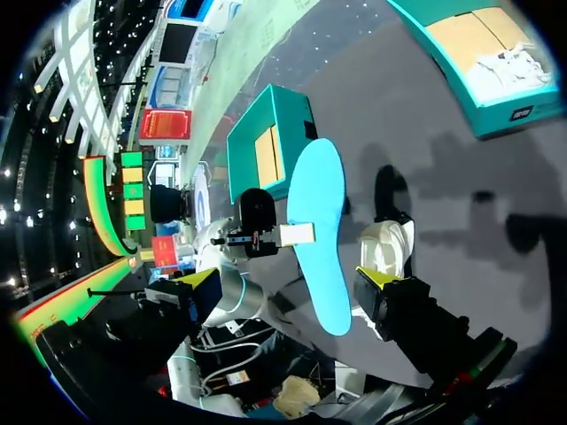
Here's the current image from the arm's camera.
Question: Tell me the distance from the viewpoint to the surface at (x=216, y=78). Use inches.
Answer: 159.5 inches.

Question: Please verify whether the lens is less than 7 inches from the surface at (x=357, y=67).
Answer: Nope.

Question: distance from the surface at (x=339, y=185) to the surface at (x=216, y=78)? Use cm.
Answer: 553.4 centimetres.

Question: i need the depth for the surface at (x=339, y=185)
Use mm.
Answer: 200 millimetres.

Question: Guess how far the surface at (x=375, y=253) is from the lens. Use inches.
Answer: 12.5 inches.

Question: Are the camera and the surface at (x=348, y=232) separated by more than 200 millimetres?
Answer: Yep.

